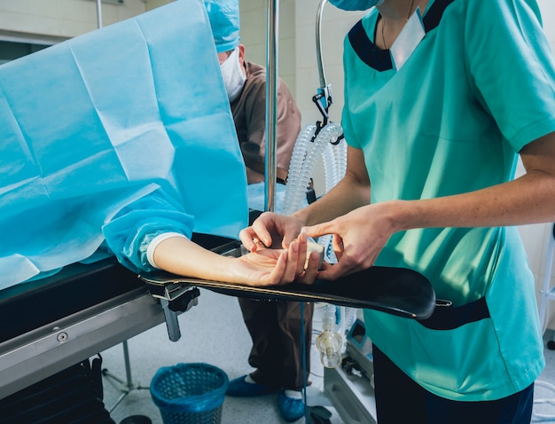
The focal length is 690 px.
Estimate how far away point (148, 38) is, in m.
1.64
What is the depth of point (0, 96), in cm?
146.3
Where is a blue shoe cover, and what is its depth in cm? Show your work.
Location: (246, 388)
Opposite edges: (227, 387), (275, 390)
Size in pixels = √((275 - 227)² + (390 - 387)²) = 48 px
Physical size ≈ 17.3 cm
Distance from the camera = focal length × physical size / size in pixels = 690 × 17.3 / 48 = 248.7 cm
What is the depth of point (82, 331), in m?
1.37
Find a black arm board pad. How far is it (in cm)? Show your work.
Location: (337, 293)
Opposite edges: (140, 277), (433, 295)
Size in pixels = √((433 - 140)² + (295 - 277)²) = 294 px
Physical size ≈ 49.9 cm
Distance from the camera = focal length × physical size / size in pixels = 690 × 49.9 / 294 = 117.1 cm
